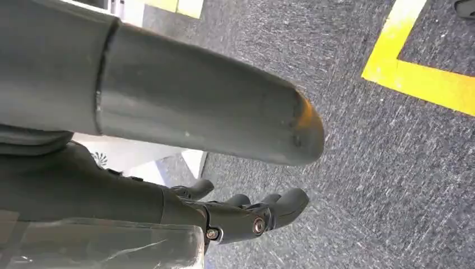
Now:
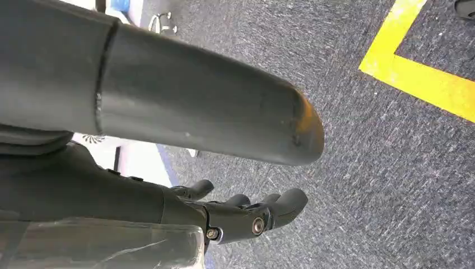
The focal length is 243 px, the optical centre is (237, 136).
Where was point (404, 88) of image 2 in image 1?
[411, 93]
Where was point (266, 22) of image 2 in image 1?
[264, 39]
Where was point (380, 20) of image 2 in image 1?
[379, 27]
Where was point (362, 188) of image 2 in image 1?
[378, 199]
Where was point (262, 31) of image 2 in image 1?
[260, 48]
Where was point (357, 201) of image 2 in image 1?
[374, 213]
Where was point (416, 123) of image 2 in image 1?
[428, 127]
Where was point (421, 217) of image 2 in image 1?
[447, 226]
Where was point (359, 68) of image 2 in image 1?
[362, 76]
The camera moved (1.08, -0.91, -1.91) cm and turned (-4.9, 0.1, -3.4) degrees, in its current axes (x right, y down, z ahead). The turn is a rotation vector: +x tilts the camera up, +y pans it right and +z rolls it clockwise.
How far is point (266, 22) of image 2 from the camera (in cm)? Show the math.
In image 1: (264, 39)
Lens distortion: small
With the camera's turn undone = (264, 39) rotated by (4.9, -0.1, 3.4) degrees = (271, 16)
Parallax in y = 16 - 22 = -6 px, too small to triangulate
Depth by eye ≈ 79.6 cm
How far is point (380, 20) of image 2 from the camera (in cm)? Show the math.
In image 1: (379, 27)
Lens distortion: small
With the camera's turn undone = (379, 27) rotated by (4.9, -0.1, 3.4) degrees = (391, 10)
Parallax in x = 391 - 380 = 11 px
Pixels from centre = 391 - 237 = 154 px
Depth = (focal length × move right - pixels from centre × move ahead) / parallax = (243 × 1.08 - 154 × (-1.91)) / 11 = (262.44 - (-294.14)) / 11 = 556.58 / 11 = 50.6 cm
